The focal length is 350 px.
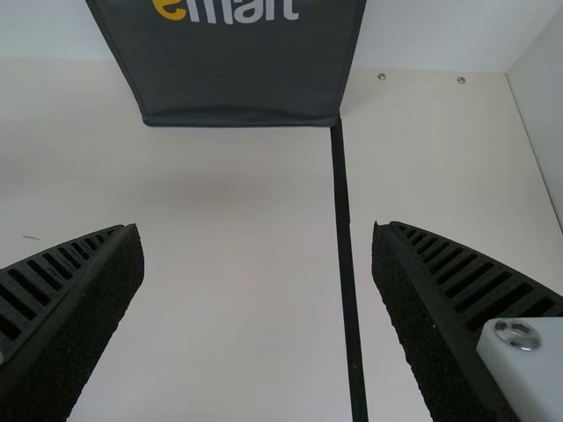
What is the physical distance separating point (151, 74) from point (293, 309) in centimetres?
34.4

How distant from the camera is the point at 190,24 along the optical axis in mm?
363

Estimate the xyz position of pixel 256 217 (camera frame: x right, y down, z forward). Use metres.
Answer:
(-0.035, 0.009, 0.467)

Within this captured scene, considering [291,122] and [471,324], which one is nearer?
[471,324]

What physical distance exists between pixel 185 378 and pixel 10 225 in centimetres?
30.9

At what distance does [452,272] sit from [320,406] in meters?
0.351

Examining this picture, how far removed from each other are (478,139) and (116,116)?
56.7 cm

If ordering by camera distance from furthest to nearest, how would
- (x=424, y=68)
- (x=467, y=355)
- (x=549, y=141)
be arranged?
(x=424, y=68) → (x=549, y=141) → (x=467, y=355)

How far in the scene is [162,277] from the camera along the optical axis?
428 mm

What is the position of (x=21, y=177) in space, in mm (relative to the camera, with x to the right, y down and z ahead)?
(-366, -47, 480)

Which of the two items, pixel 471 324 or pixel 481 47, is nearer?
pixel 471 324

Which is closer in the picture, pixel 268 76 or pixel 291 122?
pixel 268 76

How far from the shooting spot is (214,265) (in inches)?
17.20

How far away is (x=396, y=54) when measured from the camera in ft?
1.870

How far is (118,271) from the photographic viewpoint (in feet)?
0.323

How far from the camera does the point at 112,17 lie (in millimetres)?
366

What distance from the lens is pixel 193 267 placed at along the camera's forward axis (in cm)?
43.5

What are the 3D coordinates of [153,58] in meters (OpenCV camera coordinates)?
(-0.155, -0.184, 0.413)

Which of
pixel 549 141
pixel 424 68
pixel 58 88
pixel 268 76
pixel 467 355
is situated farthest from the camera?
pixel 424 68

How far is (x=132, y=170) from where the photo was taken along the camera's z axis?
1.613 ft

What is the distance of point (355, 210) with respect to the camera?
0.478 metres

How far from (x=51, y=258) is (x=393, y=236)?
94 mm

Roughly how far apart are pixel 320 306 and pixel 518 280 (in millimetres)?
358
